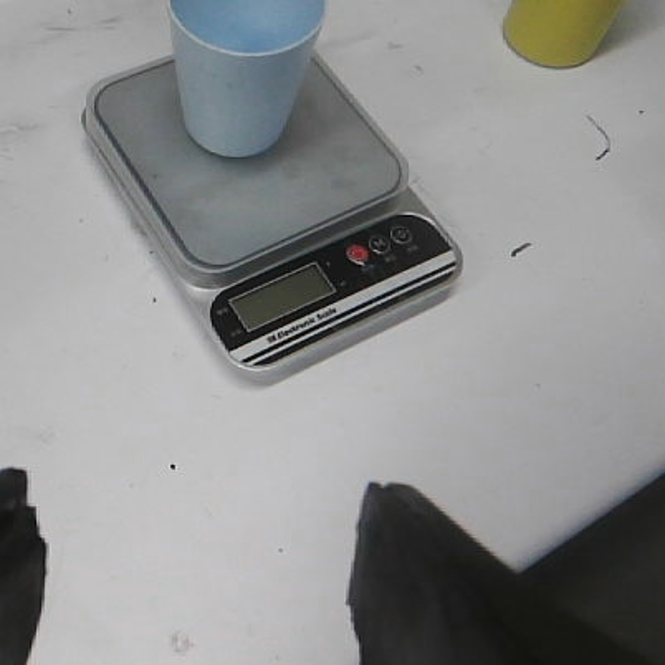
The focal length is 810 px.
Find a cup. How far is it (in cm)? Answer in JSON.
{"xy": [250, 90], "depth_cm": 38.6}
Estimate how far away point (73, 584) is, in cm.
36.7
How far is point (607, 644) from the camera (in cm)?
7.7
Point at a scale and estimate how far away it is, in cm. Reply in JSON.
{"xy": [301, 247], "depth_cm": 43.1}
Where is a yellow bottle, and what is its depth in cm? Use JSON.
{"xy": [554, 27], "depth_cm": 52.1}
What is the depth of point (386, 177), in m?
0.445
